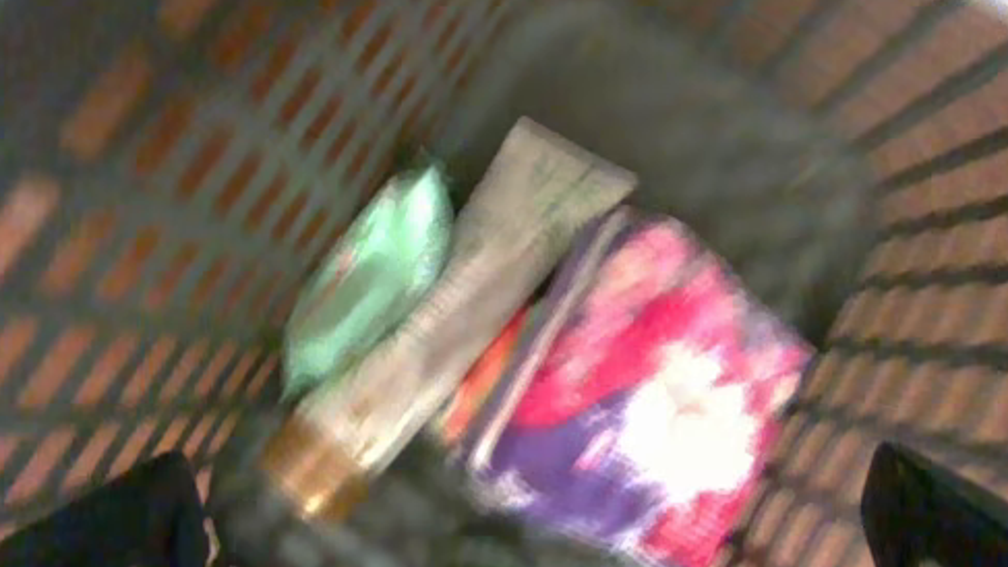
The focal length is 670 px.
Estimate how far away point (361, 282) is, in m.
0.302
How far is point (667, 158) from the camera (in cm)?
37.0
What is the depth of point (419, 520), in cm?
34.5
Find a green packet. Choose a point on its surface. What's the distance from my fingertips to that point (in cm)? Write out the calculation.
Where the fingertips would meet: pixel (531, 486), depth ≈ 9.5 cm
Green packet: pixel (379, 270), depth ≈ 30.5 cm
Ahead = object depth − fingertip depth = 30.5 − 9.5 = 21.0 cm
Right of the fingertips ≈ -7.1 cm
Down from the fingertips ≈ -2.4 cm
Straight-line distance = √(ahead² + right² + down²) = √(21.0² + (-7.1)² + (-2.4)²) = 22.3 cm
